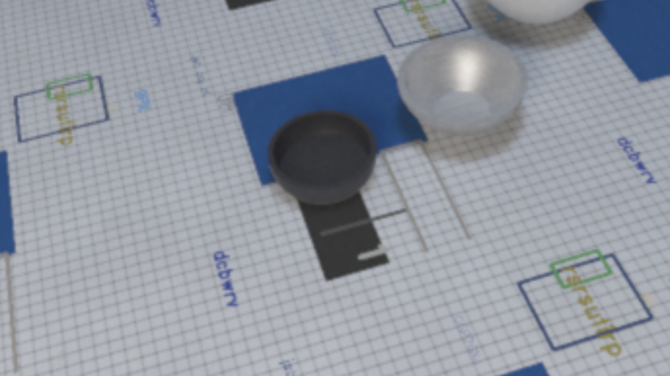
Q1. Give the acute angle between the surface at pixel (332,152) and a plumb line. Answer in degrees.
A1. 90

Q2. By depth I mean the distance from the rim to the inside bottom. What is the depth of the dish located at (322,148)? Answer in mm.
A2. 17

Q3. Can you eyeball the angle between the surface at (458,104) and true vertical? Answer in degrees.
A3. 90

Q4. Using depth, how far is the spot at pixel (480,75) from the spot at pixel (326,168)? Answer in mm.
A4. 133

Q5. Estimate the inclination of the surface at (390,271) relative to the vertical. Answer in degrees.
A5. 90

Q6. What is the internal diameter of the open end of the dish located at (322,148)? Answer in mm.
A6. 65

